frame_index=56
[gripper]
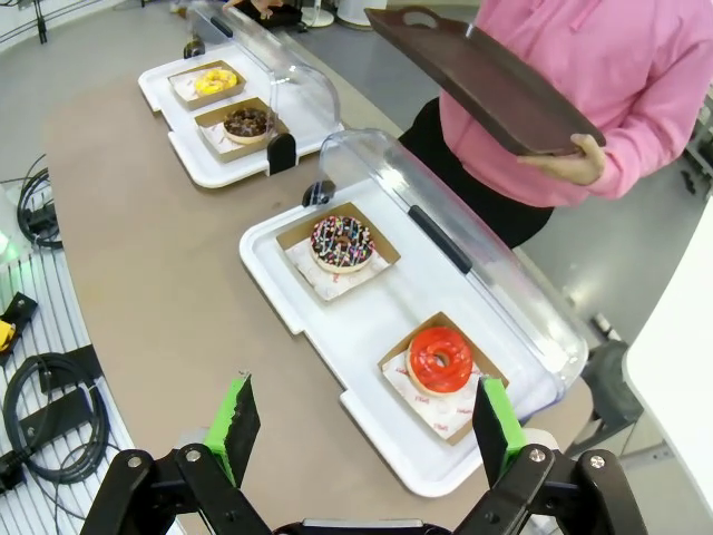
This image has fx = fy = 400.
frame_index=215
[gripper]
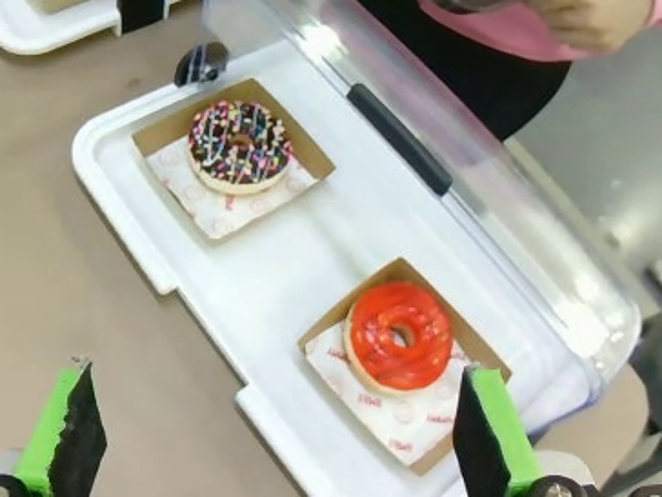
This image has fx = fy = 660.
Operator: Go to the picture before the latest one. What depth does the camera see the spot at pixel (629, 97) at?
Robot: 50cm
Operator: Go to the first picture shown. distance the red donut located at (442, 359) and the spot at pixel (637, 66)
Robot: 54cm
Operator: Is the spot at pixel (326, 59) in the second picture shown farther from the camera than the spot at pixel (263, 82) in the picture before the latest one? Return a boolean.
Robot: false
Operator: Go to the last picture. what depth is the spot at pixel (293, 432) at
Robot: 50cm
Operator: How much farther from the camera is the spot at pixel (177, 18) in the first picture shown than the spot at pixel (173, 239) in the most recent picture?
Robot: 209cm
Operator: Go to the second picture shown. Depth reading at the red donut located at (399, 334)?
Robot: 55cm
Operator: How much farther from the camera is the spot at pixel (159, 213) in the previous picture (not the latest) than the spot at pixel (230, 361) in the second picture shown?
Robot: 10cm
